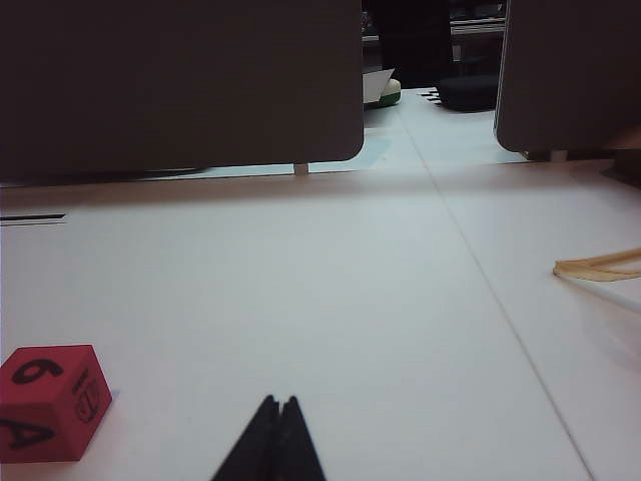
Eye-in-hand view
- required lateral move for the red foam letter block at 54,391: left
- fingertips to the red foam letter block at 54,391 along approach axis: 0.114 m
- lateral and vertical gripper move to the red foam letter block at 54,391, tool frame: 0.151 m to the left, 0.132 m down
